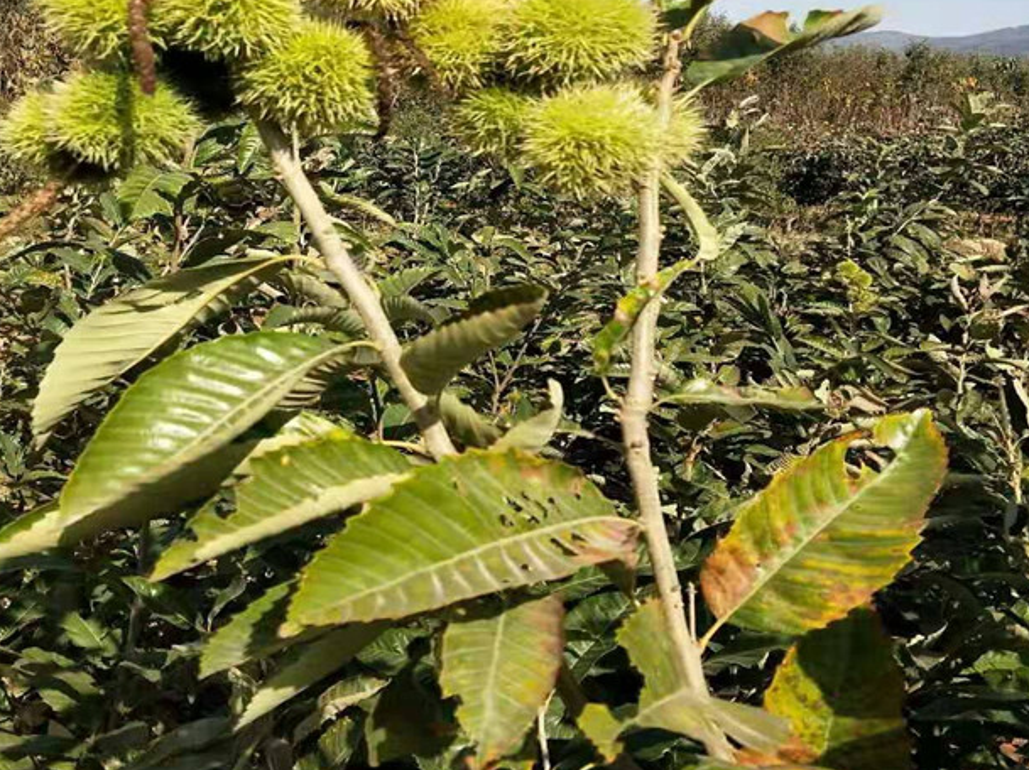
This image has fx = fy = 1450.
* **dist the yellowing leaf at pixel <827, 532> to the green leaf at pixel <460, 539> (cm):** 17.2
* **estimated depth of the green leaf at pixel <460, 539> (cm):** 52.8
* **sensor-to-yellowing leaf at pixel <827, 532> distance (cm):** 59.9
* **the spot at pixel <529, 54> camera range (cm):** 61.1
